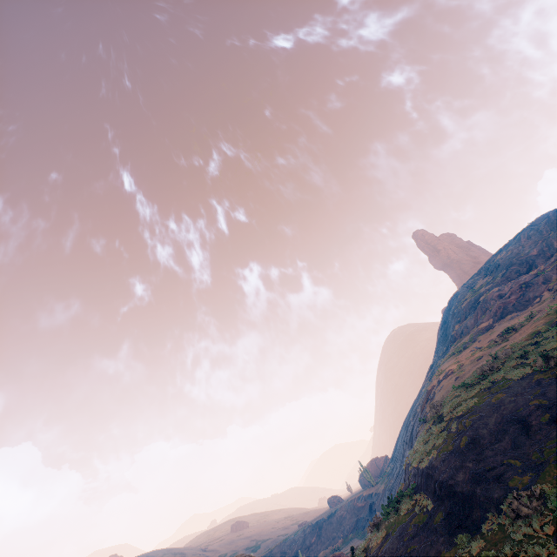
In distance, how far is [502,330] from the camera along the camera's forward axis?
90.9 feet

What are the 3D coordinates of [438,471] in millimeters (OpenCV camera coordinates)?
(7311, 8825, 12750)

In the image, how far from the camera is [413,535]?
11.4m

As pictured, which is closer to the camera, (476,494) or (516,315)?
(476,494)

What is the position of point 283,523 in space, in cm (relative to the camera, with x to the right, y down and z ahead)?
(127, 6504, 7394)

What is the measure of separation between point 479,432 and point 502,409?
176 centimetres

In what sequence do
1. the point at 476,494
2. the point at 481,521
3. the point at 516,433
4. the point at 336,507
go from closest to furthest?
the point at 481,521, the point at 476,494, the point at 516,433, the point at 336,507

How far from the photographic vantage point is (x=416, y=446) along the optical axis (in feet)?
55.4

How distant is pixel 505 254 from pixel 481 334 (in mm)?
24297

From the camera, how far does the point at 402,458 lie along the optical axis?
39.8m

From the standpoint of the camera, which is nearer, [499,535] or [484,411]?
[499,535]

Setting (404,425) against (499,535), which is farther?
(404,425)

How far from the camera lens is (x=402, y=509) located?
510 inches

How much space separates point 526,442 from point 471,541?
4.40m

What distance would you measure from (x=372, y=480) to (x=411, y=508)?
4477 centimetres

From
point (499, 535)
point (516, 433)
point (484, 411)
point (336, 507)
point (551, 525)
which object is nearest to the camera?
point (551, 525)

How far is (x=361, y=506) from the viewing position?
154 ft

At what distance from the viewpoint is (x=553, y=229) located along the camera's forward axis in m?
40.5

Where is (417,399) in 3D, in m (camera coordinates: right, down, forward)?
(24.22, 21.03, 48.59)

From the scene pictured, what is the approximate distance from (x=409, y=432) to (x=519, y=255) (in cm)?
3140

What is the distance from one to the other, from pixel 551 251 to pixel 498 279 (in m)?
6.91

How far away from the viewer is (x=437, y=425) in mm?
15461

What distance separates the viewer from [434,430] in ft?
50.6
